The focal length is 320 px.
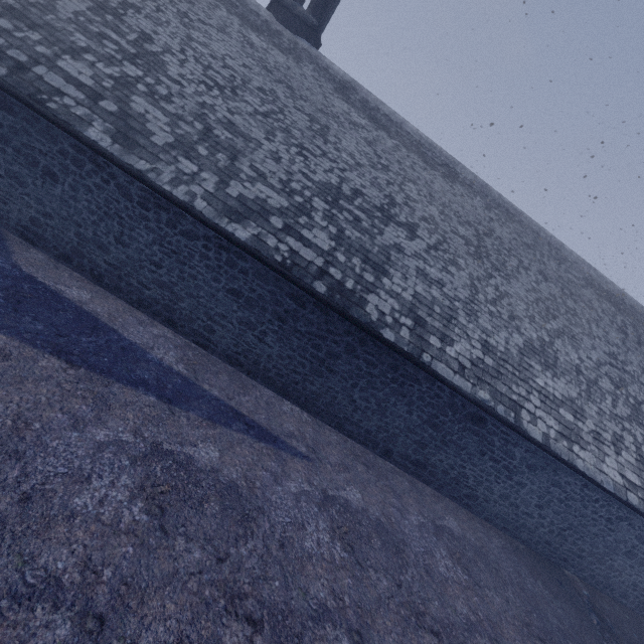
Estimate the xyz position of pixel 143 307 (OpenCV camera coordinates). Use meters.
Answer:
(-4.39, -0.36, 7.92)

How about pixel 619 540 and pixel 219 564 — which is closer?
pixel 219 564

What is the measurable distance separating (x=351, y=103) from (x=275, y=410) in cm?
1112

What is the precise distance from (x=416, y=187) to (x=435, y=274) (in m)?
3.59

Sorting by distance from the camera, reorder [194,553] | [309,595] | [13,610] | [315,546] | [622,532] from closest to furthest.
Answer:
[13,610], [194,553], [309,595], [315,546], [622,532]

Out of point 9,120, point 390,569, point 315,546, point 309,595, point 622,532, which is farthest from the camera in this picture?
point 622,532

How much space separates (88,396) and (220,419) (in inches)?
90.0

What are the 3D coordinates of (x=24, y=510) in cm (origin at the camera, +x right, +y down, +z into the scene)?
(-321, 204, 348)

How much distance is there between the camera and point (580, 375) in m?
10.2

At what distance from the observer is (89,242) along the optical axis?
296 inches

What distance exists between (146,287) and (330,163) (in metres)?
6.28

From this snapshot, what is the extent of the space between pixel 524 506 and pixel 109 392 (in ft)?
35.9

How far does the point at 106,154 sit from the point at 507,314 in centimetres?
1130

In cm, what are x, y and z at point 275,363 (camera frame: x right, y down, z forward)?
(-120, 107, 823)

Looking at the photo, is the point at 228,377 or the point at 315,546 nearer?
the point at 315,546

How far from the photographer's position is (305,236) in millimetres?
8031

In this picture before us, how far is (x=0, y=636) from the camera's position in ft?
8.87

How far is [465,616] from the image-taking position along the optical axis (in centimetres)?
591

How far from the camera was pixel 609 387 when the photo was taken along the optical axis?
1061cm

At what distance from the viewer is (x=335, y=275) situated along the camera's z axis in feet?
26.1

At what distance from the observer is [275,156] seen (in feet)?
29.0

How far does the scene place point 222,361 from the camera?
8250 millimetres

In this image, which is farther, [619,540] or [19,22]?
[619,540]
